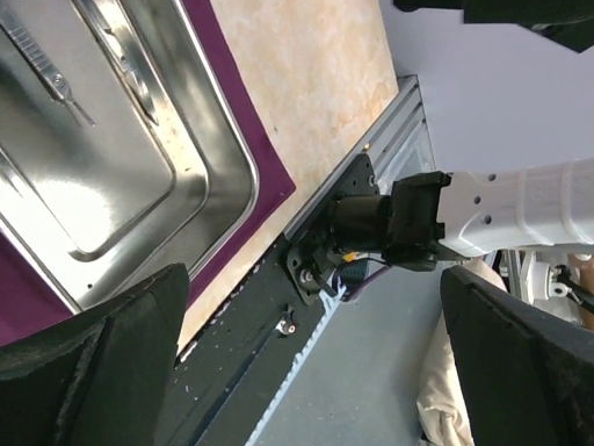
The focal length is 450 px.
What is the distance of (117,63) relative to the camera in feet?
0.94

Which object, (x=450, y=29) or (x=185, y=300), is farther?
(x=450, y=29)

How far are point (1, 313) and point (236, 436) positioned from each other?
224mm

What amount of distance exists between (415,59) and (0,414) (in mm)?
713

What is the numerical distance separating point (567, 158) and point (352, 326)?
1.372 ft

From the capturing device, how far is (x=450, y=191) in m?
0.38

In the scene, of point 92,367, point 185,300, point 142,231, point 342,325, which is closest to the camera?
point 92,367

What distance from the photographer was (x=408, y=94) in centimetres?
67.6

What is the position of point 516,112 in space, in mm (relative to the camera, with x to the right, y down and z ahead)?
(326, -164, 656)

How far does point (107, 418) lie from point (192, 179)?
0.26 m

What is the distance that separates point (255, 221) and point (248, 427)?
0.602 feet

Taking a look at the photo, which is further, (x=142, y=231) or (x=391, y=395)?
(x=391, y=395)

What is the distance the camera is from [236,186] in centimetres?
34.0

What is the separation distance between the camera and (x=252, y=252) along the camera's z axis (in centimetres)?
40.7

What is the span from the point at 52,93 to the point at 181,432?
0.25m

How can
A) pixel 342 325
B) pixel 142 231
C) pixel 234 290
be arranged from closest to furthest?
pixel 142 231 → pixel 234 290 → pixel 342 325

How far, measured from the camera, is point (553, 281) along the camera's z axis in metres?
1.30

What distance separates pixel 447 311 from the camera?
0.14m

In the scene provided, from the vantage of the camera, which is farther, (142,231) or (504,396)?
(142,231)

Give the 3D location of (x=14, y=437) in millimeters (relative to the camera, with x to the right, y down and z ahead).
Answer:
(-41, 31, 66)

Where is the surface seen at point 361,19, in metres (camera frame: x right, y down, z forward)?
(0.079, -0.250, 0.550)

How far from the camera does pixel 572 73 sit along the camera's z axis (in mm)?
589

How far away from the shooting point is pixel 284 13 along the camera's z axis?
1.403ft
